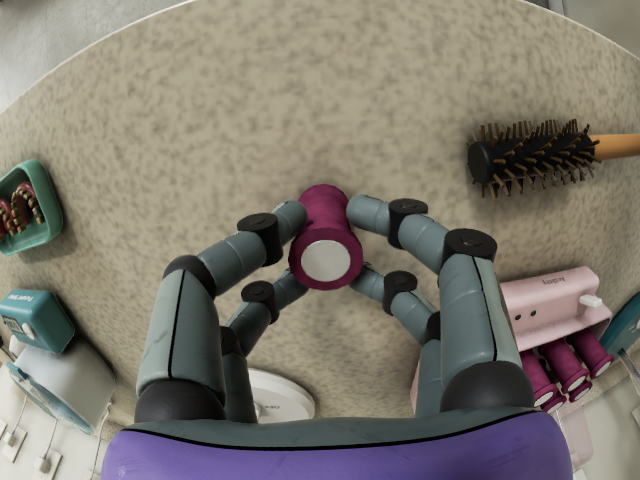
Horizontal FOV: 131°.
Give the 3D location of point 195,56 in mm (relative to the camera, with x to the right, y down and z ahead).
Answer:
(-73, -107, 128)

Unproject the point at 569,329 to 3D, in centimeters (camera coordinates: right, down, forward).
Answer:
(24.0, 8.6, 18.4)

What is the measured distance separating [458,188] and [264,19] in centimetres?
15.9

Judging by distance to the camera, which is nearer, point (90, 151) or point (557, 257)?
point (90, 151)

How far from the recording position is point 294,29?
0.124 meters

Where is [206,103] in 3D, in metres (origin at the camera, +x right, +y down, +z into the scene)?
(-0.067, -0.081, 0.143)

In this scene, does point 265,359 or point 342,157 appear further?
point 265,359

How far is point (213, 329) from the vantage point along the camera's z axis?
63 millimetres

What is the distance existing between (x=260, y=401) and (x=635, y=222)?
482 millimetres

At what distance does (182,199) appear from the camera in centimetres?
17.2

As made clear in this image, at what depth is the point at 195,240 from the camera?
18.8 centimetres

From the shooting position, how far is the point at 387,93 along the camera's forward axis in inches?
5.60

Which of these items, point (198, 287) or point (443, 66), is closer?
point (198, 287)

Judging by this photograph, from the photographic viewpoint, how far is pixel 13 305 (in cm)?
18.0

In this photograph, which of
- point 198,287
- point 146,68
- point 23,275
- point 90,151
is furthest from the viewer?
point 23,275

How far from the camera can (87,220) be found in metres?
0.178

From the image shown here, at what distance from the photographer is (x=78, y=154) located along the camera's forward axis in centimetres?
15.1

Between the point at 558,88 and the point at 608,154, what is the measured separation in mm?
62

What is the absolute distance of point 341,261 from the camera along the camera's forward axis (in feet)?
0.407

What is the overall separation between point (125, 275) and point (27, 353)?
0.763 feet

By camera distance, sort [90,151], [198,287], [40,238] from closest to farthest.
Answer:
[198,287]
[90,151]
[40,238]

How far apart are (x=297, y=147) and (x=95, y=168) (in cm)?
15.4

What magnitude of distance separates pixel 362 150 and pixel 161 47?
0.142m
